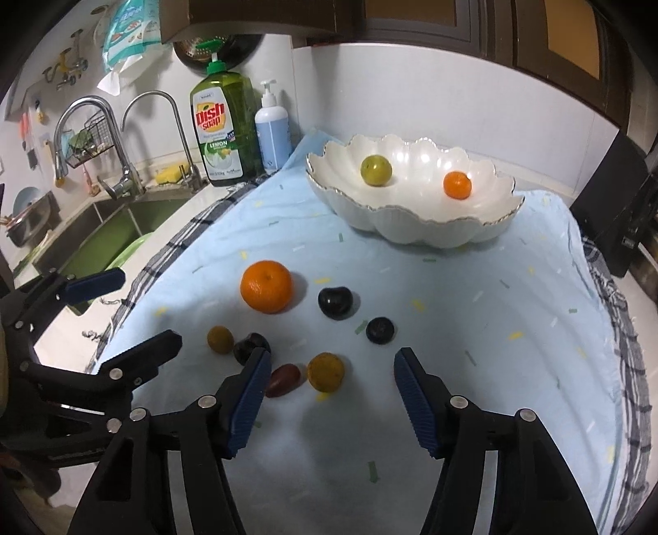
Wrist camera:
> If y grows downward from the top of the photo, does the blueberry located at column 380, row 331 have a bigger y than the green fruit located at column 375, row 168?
yes
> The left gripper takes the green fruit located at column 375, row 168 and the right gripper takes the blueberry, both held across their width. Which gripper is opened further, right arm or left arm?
left arm
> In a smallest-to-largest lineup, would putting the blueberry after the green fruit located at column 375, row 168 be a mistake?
yes
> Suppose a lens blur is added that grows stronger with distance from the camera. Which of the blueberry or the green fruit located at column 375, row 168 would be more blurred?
the green fruit
